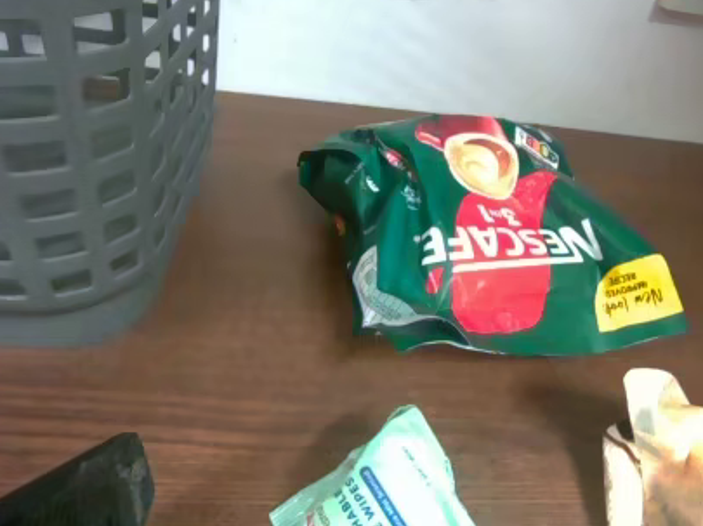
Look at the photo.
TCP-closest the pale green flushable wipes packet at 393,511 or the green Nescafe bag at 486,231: The pale green flushable wipes packet
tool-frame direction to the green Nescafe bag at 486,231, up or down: Down
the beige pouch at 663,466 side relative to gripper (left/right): Right
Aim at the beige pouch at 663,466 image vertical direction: Down
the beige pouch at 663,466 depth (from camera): 253 millimetres
